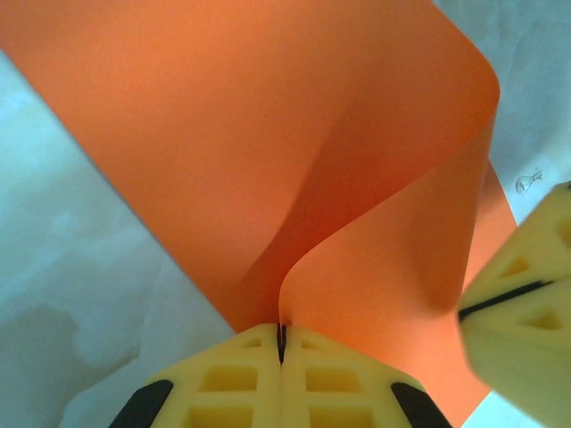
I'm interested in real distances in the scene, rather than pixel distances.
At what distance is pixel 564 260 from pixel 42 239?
10.1 centimetres

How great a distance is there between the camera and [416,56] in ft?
0.338

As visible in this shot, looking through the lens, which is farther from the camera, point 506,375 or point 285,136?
point 285,136

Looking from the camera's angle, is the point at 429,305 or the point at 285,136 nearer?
the point at 285,136

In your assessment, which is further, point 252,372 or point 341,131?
point 341,131

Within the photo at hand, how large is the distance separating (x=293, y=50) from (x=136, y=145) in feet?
0.151

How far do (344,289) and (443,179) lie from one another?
0.047m

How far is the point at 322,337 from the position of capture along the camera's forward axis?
0.272ft

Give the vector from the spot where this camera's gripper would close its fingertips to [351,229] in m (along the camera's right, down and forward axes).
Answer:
(0.020, -0.031, 0.007)

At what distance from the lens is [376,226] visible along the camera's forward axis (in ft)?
0.337

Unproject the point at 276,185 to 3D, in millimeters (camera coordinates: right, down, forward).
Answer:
(-1, -8, 91)

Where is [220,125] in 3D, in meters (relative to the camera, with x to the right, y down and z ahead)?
(-0.014, -0.022, 0.085)

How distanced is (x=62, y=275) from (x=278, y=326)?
0.170 feet

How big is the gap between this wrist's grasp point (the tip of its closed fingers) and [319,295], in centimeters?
1.7

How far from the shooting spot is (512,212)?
125mm

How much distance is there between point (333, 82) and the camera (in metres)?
0.095

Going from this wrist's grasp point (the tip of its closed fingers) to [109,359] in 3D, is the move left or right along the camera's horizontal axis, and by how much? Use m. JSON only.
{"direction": "left", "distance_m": 0.041}

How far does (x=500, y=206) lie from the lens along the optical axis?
0.122 metres

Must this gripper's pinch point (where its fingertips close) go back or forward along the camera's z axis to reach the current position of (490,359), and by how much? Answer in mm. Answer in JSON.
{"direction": "back", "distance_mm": 30}

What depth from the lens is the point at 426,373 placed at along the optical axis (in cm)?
11.6

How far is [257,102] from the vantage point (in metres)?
0.088

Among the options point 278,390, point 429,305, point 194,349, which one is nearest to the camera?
point 278,390

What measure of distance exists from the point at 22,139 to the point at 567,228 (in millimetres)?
111

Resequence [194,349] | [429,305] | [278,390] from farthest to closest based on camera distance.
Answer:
[429,305] > [194,349] > [278,390]

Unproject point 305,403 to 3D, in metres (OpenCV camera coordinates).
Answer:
(0.004, 0.031, 0.058)

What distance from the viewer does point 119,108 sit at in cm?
7.7
